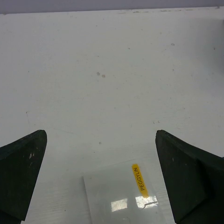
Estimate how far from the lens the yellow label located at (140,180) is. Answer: Around 8.3in.
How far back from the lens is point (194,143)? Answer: That's 10.1in.
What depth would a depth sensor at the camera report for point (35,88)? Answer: Depth: 12.0in.
